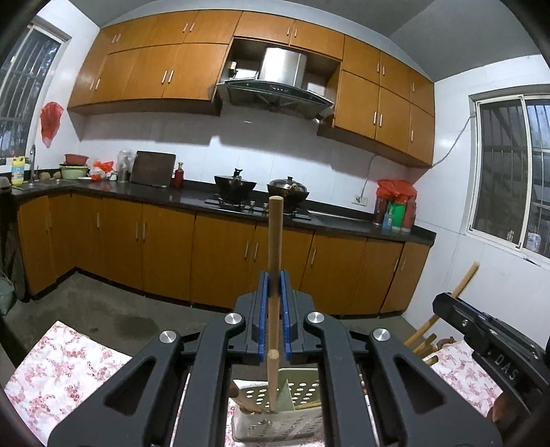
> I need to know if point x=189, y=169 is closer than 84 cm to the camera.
no
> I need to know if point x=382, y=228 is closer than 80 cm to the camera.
no
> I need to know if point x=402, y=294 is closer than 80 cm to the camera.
no
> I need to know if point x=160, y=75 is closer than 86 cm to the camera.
no
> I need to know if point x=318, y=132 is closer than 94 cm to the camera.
no
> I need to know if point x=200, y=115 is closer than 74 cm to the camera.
no
